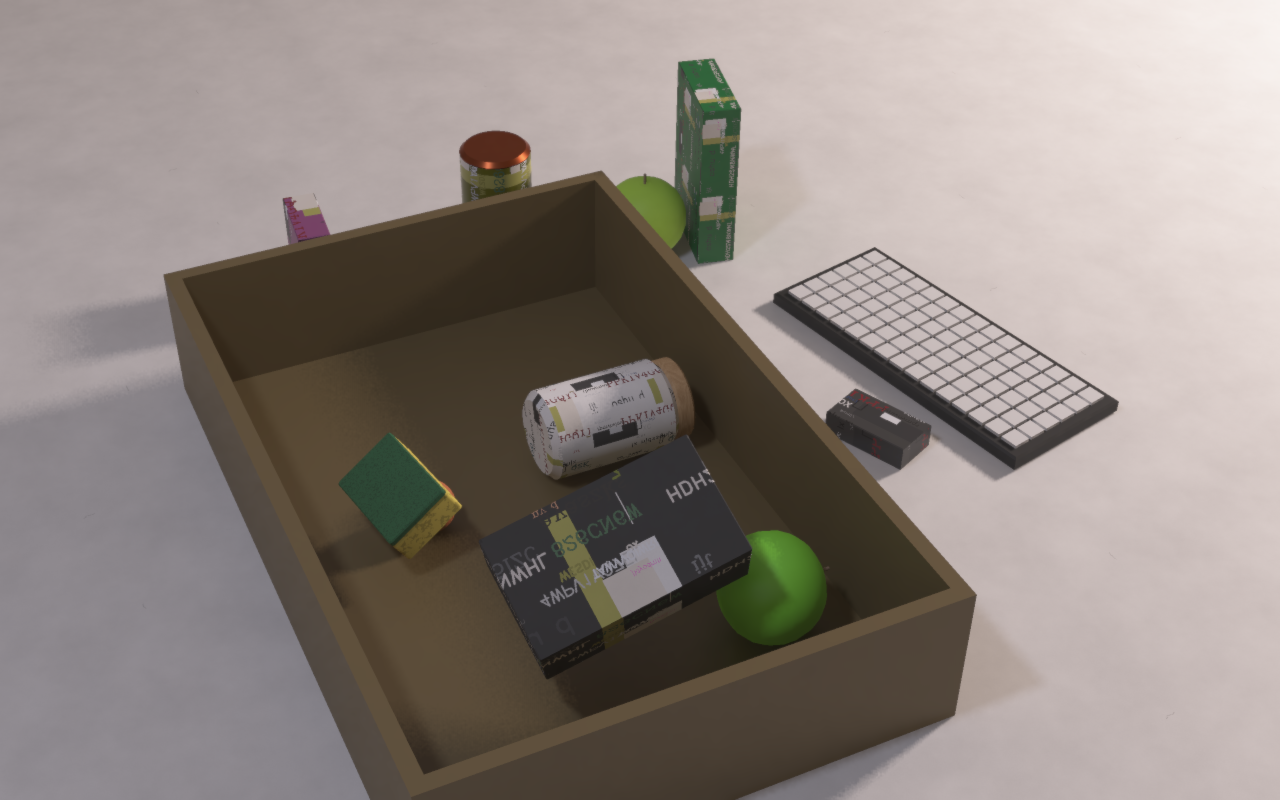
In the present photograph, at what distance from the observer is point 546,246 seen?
1612 mm

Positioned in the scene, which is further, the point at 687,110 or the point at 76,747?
the point at 687,110

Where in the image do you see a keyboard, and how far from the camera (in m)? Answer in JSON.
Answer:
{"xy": [947, 356], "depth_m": 1.563}

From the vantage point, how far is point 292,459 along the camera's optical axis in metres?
1.47

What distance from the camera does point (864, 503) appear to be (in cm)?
127.2

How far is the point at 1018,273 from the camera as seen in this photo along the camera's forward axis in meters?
1.70

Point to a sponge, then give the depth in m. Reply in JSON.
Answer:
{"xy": [399, 495], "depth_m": 1.338}

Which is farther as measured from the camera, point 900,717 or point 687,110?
point 687,110

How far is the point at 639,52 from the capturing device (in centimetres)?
204.2

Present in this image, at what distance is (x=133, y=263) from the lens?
5.552 ft

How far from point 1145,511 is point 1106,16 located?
0.90 m

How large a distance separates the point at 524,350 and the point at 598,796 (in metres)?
0.55

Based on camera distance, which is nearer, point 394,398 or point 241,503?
point 241,503

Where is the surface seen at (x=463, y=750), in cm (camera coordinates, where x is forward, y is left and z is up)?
(122.4, 12.2, -24.2)

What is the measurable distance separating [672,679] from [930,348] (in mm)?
450

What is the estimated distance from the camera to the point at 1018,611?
134.1cm

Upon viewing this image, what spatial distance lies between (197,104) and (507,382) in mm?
615

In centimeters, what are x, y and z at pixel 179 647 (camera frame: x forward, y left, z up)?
(130.1, 33.8, -18.2)

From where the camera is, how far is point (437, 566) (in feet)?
4.49
